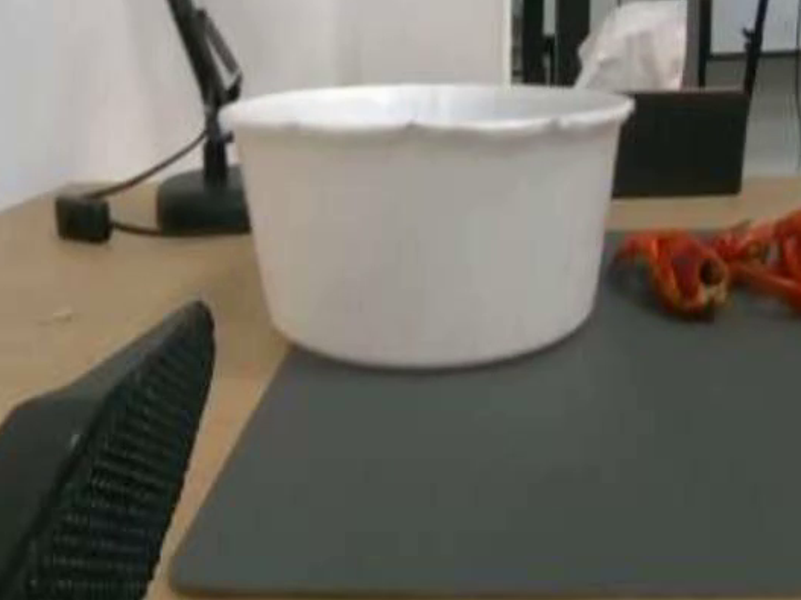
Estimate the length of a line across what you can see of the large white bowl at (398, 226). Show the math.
Physical size ≈ 17.1 cm
Opposite edges: (253, 226), (604, 226)
Size in pixels = 604 - 253 = 351 px
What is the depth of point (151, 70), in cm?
77.4
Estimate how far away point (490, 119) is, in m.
0.49
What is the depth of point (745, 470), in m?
0.26
